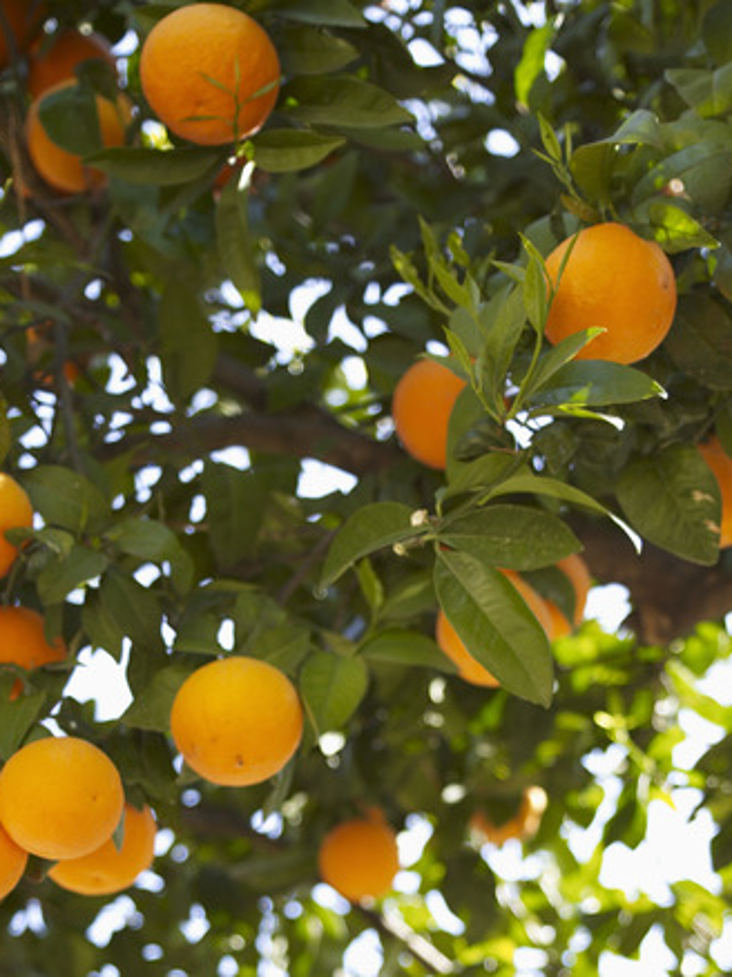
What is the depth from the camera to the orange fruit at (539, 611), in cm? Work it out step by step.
Edge pixels: (458, 676), (554, 604)
Physical size across the line of sight ≈ 14.3 cm
Apparent size = √((554 − 458)² + (676 − 604)²) = 120 px
Focal length ≈ 1500 px
Distance from the camera = focal length × physical size / apparent size = 1500 × 14.3 / 120 = 178.8 cm
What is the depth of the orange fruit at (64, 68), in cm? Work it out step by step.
Edge pixels: (27, 91), (112, 55)
Physical size across the line of sight ≈ 14.6 cm
Apparent size = √((112 − 27)² + (91 − 55)²) = 92 px
Distance from the camera = focal length × physical size / apparent size = 1500 × 14.6 / 92 = 238.0 cm
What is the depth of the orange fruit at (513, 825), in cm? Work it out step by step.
Edge pixels: (473, 832), (547, 795)
Physical size across the line of sight ≈ 17.6 cm
Apparent size = √((547 − 473)² + (832 − 795)²) = 83 px
Distance from the camera = focal length × physical size / apparent size = 1500 × 17.6 / 83 = 318.1 cm
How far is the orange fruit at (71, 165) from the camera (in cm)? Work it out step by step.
Edge pixels: (72, 79), (72, 194)
Physical size across the line of sight ≈ 18.1 cm
Apparent size = 194 − 79 = 115 px
Distance from the camera = focal length × physical size / apparent size = 1500 × 18.1 / 115 = 236.1 cm
